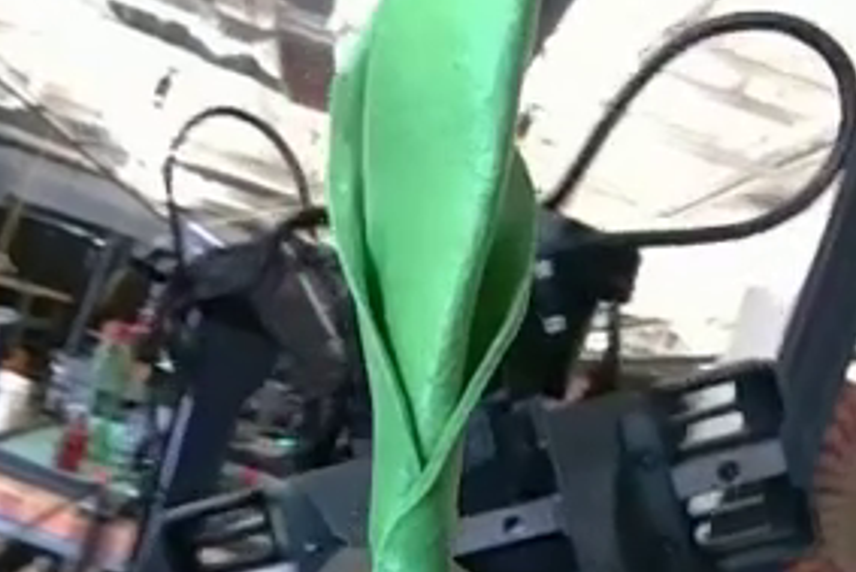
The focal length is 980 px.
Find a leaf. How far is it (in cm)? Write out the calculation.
Position in the image: (428, 243)
Edges: (346, 275), (527, 290)
Apparent size = √((527 - 346)² + (290 - 275)²) = 182 px
Real size ≈ 1.6 cm
Distance = focal length × real size / apparent size = 980 × 1.6 / 182 = 8.6 cm
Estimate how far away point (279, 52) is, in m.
4.882
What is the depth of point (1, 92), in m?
5.397
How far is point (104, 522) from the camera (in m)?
1.726
